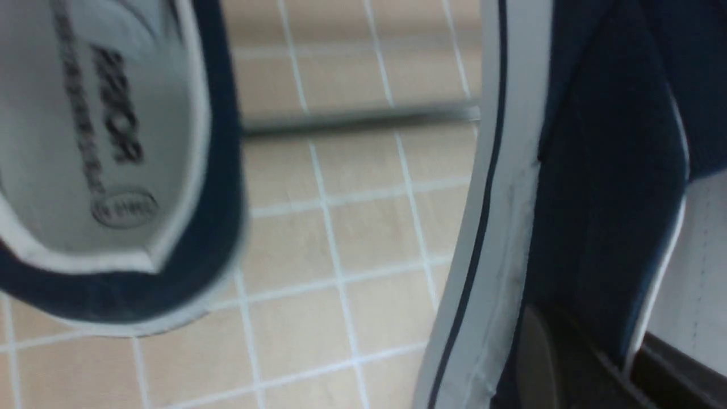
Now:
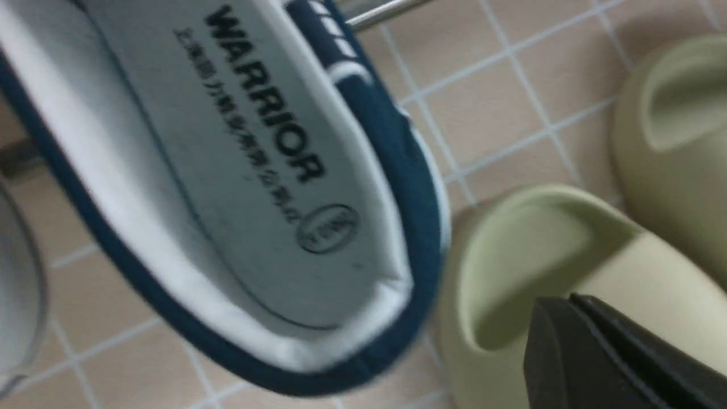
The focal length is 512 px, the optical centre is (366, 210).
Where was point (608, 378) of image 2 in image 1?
on the gripper
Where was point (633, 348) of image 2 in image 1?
on the gripper
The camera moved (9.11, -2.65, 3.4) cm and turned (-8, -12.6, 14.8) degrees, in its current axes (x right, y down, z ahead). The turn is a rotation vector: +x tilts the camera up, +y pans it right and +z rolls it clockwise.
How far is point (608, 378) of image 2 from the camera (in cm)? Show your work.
In image 1: it moves with the camera, so can't triangulate
Depth by eye: about 8.8 cm
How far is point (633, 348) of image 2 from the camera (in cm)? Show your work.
In image 1: it moves with the camera, so can't triangulate
Depth by eye: about 9.5 cm
